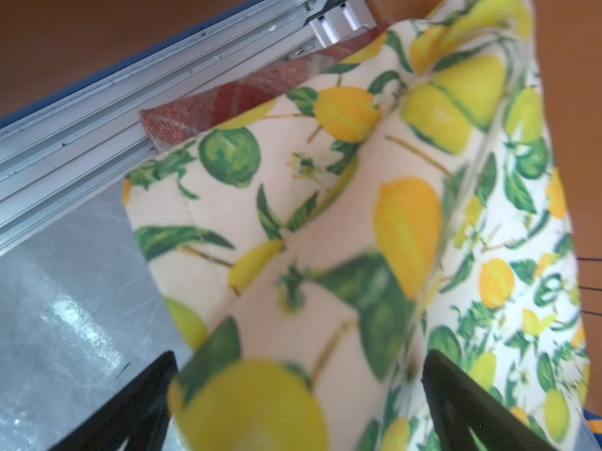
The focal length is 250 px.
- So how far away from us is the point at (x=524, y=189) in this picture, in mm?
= 110
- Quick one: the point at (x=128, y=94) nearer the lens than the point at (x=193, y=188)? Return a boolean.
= false
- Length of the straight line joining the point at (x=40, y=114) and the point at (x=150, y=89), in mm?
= 65
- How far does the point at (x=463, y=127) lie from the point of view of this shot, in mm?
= 65
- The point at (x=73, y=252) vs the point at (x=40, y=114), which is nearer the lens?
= point at (x=73, y=252)
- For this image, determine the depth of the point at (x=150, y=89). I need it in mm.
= 184
